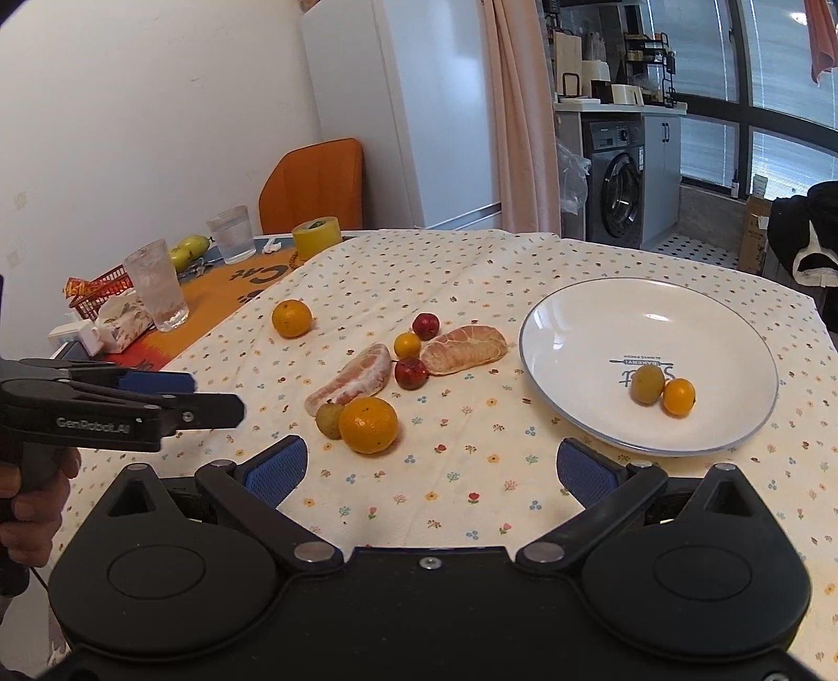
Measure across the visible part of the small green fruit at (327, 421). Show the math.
True size ≈ 2.5 cm
Endpoints: (326, 437), (329, 403)
Size in the image = √((329 − 326)² + (437 − 403)²) = 34 px
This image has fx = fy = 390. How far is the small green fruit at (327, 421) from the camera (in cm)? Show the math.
Depth = focal length × true size ÷ size in the image = 390 × 2.5 ÷ 34 = 28.7 cm
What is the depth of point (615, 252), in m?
0.472
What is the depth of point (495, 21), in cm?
90.3
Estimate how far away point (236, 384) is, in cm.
34.4
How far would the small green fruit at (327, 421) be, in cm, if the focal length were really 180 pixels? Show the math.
Depth = focal length × true size ÷ size in the image = 180 × 2.5 ÷ 34 = 13.2 cm
